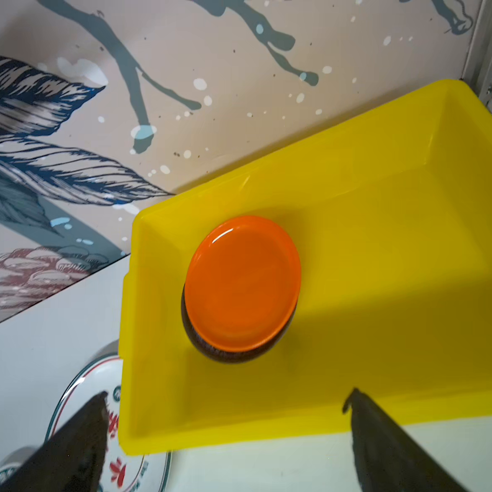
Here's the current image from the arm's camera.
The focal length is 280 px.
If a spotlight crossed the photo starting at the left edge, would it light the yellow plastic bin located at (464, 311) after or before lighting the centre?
after
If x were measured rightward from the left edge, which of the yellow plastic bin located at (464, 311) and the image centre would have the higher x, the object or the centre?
the object
